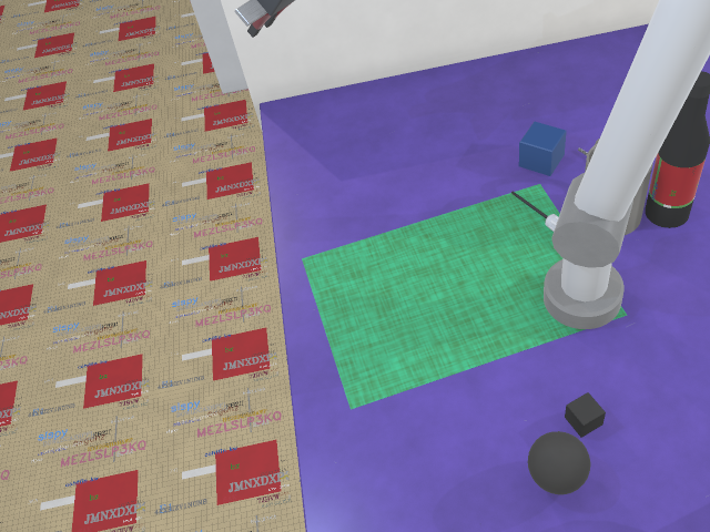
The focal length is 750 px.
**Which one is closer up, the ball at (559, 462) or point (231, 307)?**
the ball at (559, 462)

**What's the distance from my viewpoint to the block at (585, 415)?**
33.2 inches

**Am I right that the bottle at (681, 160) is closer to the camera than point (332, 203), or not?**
yes

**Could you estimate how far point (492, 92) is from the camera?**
50.1 inches

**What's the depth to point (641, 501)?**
31.6 inches

